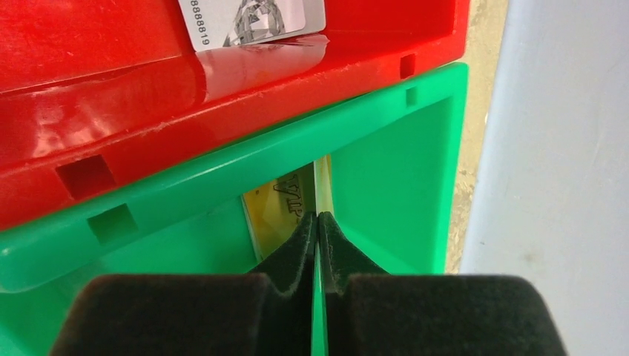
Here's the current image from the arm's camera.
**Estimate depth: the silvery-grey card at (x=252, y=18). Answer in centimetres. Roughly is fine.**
Looks like 13 cm.

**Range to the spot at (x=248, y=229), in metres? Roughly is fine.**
I'd estimate 0.18 m.

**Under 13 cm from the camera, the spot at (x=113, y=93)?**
yes

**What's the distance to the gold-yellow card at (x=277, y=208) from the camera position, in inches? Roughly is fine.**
Somewhere near 7 in.

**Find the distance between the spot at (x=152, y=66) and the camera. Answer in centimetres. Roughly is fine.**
Its depth is about 12 cm.

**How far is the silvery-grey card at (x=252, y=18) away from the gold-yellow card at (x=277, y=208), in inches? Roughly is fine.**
4 in

